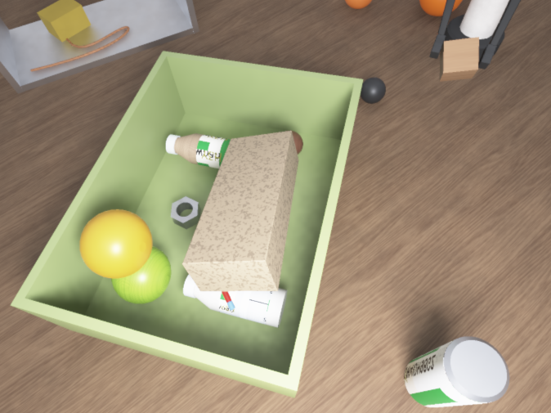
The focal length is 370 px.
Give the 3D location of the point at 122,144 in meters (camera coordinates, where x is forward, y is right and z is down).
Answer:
(0.487, -0.204, -0.082)

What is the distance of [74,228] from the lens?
42.7 cm

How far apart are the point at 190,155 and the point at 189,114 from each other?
0.124 meters

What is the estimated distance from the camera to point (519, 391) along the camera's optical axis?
16.78 inches

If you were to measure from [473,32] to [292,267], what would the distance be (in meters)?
0.534

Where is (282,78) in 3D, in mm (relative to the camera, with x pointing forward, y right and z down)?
(535, 9, -183)

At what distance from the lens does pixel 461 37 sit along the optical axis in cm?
68.2

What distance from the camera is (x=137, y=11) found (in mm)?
797

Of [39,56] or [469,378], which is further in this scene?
[39,56]

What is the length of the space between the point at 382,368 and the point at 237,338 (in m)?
0.178

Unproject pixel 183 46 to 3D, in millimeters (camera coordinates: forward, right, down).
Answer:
(752, -187, -324)

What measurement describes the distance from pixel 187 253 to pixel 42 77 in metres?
0.567

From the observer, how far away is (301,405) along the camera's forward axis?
1.388ft

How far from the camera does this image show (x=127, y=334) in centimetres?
35.1

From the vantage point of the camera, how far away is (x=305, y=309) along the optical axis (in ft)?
1.178

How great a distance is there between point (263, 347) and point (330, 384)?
0.292 ft

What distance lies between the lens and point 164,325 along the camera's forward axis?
469 mm

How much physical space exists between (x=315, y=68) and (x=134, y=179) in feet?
1.296

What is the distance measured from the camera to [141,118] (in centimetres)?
51.9
